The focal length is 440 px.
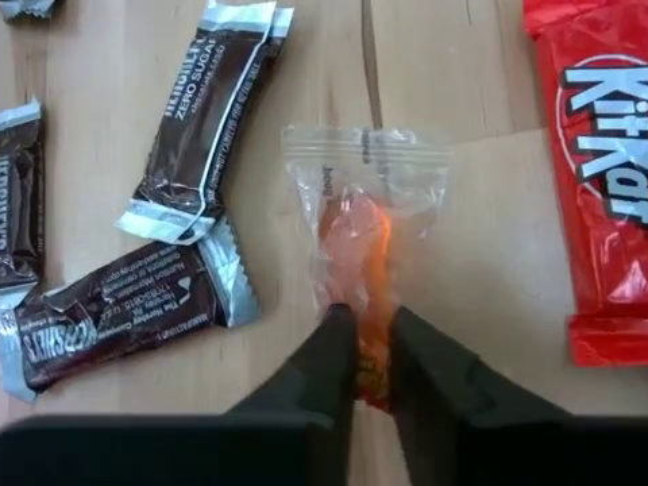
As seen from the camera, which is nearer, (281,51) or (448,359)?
(448,359)

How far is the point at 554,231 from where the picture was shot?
0.10 m

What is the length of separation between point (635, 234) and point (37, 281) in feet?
0.55

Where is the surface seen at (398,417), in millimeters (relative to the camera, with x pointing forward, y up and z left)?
(93, -37, -16)

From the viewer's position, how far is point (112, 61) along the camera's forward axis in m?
0.15

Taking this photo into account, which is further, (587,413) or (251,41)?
(251,41)

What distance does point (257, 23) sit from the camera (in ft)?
0.43

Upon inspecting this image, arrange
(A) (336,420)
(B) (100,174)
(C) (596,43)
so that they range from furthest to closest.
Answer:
1. (B) (100,174)
2. (C) (596,43)
3. (A) (336,420)

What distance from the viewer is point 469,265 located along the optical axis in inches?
4.30

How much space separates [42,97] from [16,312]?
79 millimetres

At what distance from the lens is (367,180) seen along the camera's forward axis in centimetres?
11.7

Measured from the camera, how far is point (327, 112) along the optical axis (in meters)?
0.13

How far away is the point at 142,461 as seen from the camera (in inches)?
1.41

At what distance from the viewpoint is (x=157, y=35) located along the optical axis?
0.15 meters

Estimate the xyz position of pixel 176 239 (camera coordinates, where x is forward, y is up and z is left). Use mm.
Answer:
(121, 1, 41)

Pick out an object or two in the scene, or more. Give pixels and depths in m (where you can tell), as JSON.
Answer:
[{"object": "tabletop", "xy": [462, 81], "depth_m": 0.117}, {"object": "red bar", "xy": [640, 189], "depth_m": 0.089}, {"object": "clear wrapper", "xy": [359, 236]}]

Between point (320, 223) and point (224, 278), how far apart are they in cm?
3.0

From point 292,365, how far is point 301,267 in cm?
5.1
